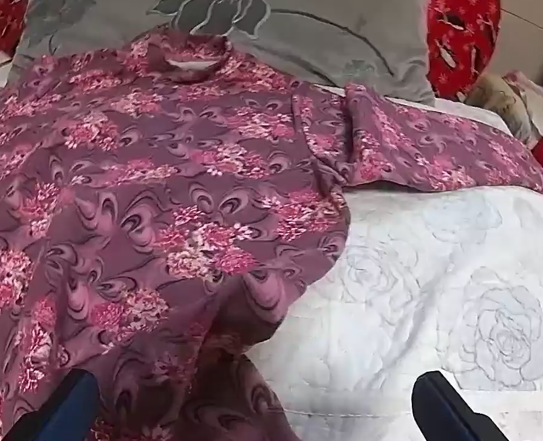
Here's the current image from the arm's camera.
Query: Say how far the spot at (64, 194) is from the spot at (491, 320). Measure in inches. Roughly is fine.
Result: Roughly 14 in
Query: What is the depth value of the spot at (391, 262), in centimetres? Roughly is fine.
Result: Roughly 28 cm
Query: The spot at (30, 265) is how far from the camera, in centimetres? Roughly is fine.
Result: Roughly 24 cm
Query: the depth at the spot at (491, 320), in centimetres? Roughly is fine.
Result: Roughly 24 cm
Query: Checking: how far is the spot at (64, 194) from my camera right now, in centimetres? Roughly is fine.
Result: Roughly 27 cm
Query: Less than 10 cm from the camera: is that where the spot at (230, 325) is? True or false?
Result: False
